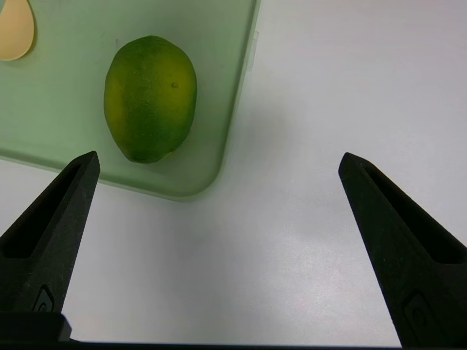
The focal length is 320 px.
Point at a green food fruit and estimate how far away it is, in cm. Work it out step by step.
Pixel: (150, 89)
Edge pixels: (143, 163), (155, 36)
Size in the image = √((155 - 143)² + (163 - 36)²) = 128 px
Physical size ≈ 8.1 cm
Depth = focal length × physical size / size in the image = 320 × 8.1 / 128 = 20.2 cm
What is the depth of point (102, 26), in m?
0.257
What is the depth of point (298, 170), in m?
0.239
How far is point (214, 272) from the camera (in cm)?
25.2
